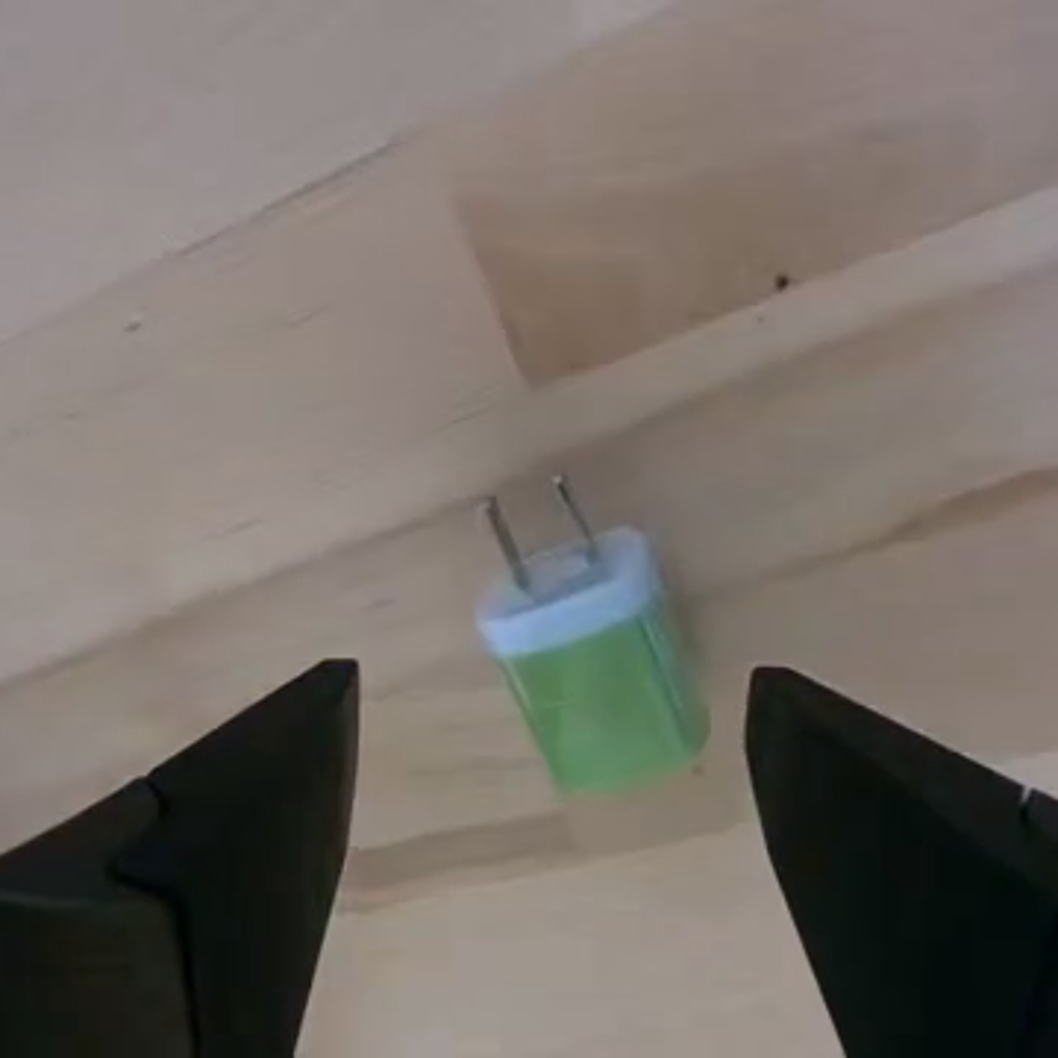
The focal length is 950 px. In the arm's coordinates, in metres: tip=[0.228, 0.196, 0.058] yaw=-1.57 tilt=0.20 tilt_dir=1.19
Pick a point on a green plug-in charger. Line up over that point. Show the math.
Green plug-in charger: at (598, 662)
Going straight down, the gripper lands at: (577, 582)
Gap right in the picture ≈ 0.004 m
Gap up in the picture ≈ -0.012 m
Picture right, in the arm's axes = (cos(yaw), sin(yaw)) = (cos(-1.57), sin(-1.57)) = (0.001, -1.000)
Picture up, in the arm's axes = (-sin(yaw), cos(yaw)) = (1.000, 0.001)
Move = gap right × picture right + gap up × picture up = 0.004 × (0.001, -1.000) + (-0.012) × (1.000, 0.001) = (-0.012, -0.004) m
Goal = tip + move = (0.228, 0.196) + (-0.012, -0.004) = (0.216, 0.192) m
Distance to move = √((-0.012)² + (-0.004)²) = 0.013 m
Lined up before the move (within 0.02 m)? 0.013 < 0.02, so yes
